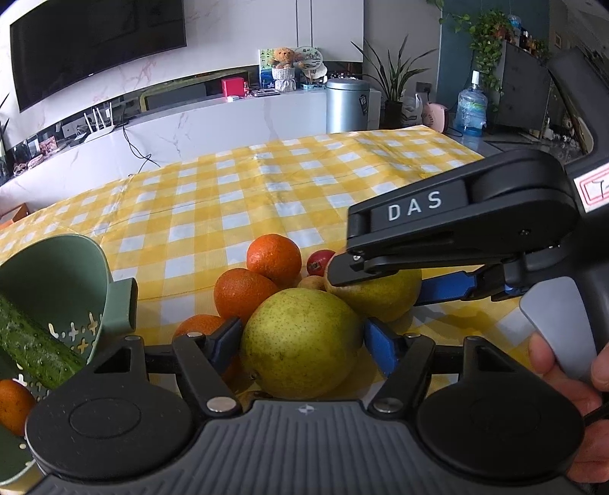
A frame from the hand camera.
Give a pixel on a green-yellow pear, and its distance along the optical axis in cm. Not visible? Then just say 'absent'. (301, 343), 12.6 cm
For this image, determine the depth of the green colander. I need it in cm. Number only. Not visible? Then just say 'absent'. 17.6
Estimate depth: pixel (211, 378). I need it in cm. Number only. 7.1
